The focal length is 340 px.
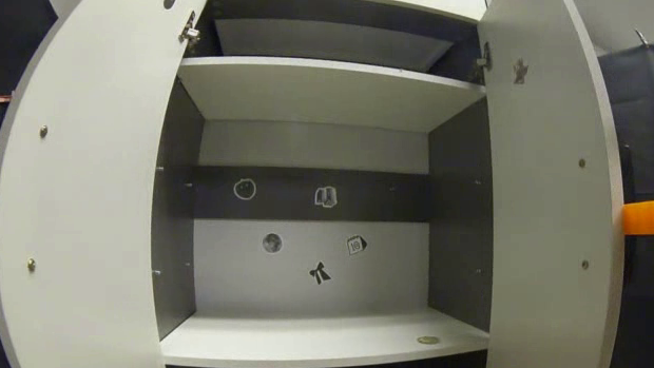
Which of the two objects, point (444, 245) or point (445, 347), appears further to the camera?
point (444, 245)

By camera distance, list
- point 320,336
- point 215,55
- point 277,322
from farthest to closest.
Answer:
point 215,55 > point 277,322 > point 320,336

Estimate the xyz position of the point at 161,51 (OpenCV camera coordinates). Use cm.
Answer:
(-21.4, -19.4, 36.1)

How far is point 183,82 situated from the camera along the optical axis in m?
0.514

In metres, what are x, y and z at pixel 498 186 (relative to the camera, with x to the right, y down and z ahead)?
(0.243, -0.002, 0.438)

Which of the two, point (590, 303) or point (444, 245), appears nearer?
point (590, 303)

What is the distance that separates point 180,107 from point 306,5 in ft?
0.992

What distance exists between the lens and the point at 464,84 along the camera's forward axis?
51.0 centimetres

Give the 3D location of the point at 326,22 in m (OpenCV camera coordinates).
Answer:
(-0.016, -0.368, 0.609)

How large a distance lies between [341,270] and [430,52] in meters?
0.574

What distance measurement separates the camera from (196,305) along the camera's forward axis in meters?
0.624

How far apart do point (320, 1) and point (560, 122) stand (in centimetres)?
47.0

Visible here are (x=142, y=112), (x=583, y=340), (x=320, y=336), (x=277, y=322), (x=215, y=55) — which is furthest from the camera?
(x=215, y=55)

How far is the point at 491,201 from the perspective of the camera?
0.466m

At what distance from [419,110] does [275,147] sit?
30.2cm

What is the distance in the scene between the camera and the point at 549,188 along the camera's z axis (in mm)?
328

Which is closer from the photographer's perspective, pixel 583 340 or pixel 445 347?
pixel 583 340

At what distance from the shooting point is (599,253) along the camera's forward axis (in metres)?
0.237

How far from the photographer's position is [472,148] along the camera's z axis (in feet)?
1.776

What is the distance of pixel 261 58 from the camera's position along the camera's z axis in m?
0.483

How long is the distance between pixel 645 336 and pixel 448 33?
1164 millimetres

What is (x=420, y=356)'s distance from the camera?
0.381 metres

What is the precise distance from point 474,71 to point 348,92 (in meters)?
0.227
